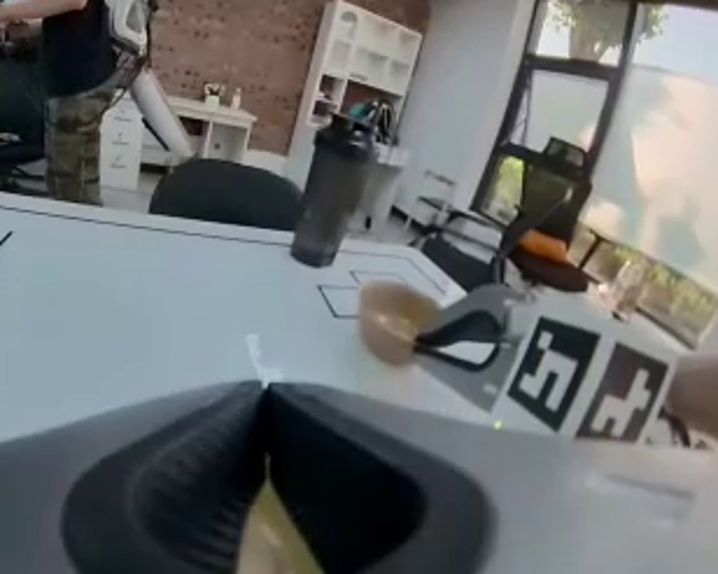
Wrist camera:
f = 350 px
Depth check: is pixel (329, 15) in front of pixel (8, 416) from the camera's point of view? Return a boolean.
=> false
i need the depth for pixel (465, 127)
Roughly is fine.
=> 3.0 m
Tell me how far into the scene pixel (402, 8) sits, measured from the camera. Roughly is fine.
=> 3.0 m
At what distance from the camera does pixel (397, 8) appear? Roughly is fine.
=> 2.9 m
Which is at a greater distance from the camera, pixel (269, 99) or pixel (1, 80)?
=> pixel (269, 99)
